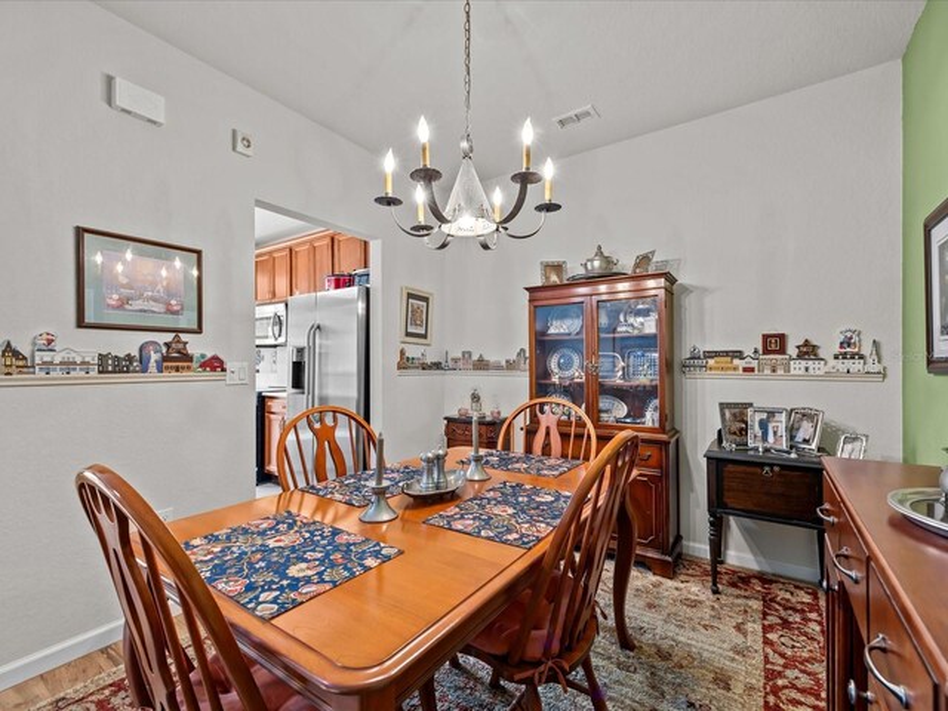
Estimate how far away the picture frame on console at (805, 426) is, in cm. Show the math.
Edge pixels: (804, 407), (804, 451)
Real size ≈ 23.3 cm
Size in the image = 451 - 407 = 44 px
Focal length ≈ 450 px
Distance = focal length * real size / size in the image = 450 * 23.3 / 44 = 238.3 cm
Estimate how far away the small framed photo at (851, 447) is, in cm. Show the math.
Edge pixels: (836, 446), (867, 446)
Real size ≈ 14.8 cm
Size in the image = 867 - 836 = 31 px
Distance = focal length * real size / size in the image = 450 * 14.8 / 31 = 214.8 cm
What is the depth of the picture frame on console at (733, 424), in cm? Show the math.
Edge pixels: (735, 402), (735, 447)
Real size ≈ 24.8 cm
Size in the image = 447 - 402 = 45 px
Distance = focal length * real size / size in the image = 450 * 24.8 / 45 = 248.0 cm
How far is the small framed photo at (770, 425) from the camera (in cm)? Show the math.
Edge pixels: (768, 407), (768, 449)
Real size ≈ 22.1 cm
Size in the image = 449 - 407 = 42 px
Distance = focal length * real size / size in the image = 450 * 22.1 / 42 = 236.8 cm
